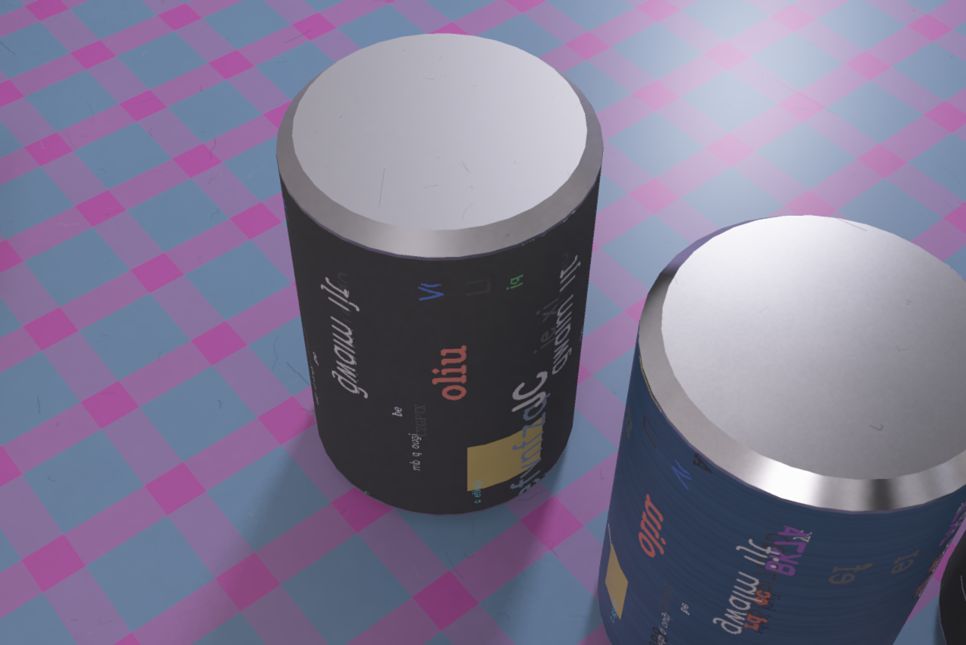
Prompt: How far away does the can @ (441, 264) sit from the point where this was shot?
[A] 6 inches [B] 11 inches
Response: B

Prompt: How far is the point at (531, 177) from where the picture was taken?
[A] 19 inches [B] 6 inches [C] 11 inches
Response: C

Prompt: what's the real distance the point at (531, 177) to the can @ (441, 264)
Roughly is fine.
Response: 1 inch.

Prompt: is the point at (343, 283) nearer to camera compared to the point at (710, 363)
[A] Yes [B] No
Response: B

Prompt: Distance of the point at (850, 425) relative to the point at (877, 236)?
[A] 4 inches [B] 2 inches [C] 7 inches [D] 12 inches
Response: B

